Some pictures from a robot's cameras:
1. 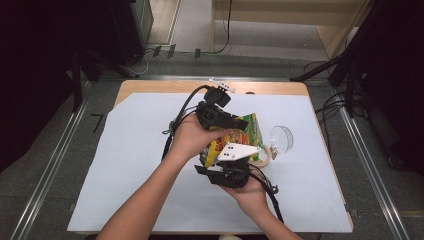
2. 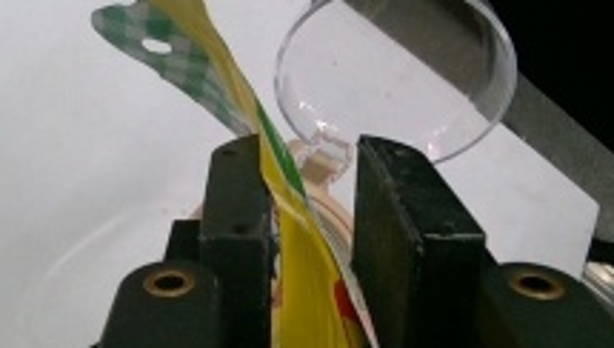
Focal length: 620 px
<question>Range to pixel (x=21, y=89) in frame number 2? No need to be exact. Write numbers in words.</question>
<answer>thirty-one centimetres</answer>
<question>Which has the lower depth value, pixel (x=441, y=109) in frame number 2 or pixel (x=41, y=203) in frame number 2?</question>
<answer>pixel (x=441, y=109) in frame number 2</answer>
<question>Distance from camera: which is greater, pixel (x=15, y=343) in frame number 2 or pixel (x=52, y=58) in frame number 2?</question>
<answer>pixel (x=52, y=58) in frame number 2</answer>
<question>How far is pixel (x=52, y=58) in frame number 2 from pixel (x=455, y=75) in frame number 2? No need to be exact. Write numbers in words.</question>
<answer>twenty-two centimetres</answer>
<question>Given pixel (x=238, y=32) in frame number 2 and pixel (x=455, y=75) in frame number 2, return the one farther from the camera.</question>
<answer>pixel (x=238, y=32) in frame number 2</answer>
